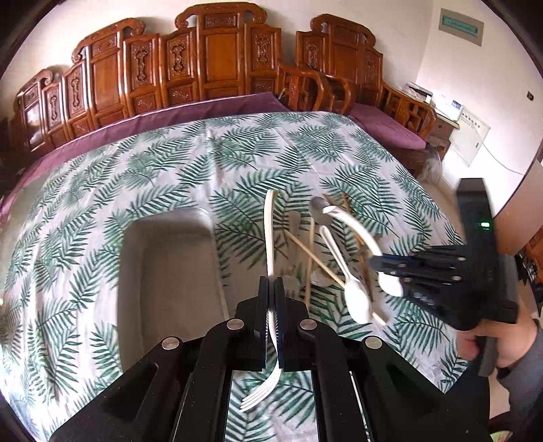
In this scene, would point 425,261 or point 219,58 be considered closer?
point 425,261

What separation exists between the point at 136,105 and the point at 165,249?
1.15 m

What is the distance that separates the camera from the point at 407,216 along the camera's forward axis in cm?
36.1

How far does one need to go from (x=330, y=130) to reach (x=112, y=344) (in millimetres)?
698

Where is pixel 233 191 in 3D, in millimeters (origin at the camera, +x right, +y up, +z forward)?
(-65, 69, 356)

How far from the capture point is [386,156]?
0.50m

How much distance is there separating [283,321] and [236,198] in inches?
11.24

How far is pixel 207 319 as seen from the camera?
22.4 centimetres

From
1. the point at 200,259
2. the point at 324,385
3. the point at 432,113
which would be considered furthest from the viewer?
the point at 432,113

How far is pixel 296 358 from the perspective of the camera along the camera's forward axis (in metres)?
0.07

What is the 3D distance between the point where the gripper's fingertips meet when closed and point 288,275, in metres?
0.14

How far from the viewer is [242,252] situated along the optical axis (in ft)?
0.93

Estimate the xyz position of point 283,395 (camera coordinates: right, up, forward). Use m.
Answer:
(0.014, -0.178, 0.176)

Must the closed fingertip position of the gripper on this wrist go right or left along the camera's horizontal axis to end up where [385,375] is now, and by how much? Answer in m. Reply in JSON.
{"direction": "right", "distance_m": 0.037}

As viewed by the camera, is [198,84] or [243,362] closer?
[243,362]

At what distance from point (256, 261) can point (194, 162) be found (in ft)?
0.88

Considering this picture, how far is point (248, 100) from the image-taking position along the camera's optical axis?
95.4 centimetres

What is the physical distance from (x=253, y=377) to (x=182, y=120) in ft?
3.20

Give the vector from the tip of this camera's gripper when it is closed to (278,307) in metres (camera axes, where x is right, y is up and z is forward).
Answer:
(0.003, 0.000, -0.039)

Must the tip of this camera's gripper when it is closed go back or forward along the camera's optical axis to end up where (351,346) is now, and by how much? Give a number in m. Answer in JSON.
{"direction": "back", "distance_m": 0.061}

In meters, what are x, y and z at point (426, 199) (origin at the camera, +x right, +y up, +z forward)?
(0.387, 0.080, 0.410)

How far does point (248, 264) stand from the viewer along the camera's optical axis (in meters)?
0.28

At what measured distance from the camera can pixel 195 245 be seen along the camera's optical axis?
0.28 meters

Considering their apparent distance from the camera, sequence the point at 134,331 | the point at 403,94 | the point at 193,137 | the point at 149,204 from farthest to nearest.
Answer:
the point at 403,94
the point at 193,137
the point at 149,204
the point at 134,331

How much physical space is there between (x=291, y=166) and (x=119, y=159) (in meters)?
0.44

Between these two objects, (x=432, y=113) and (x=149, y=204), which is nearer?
(x=149, y=204)

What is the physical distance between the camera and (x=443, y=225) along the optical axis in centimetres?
36.0
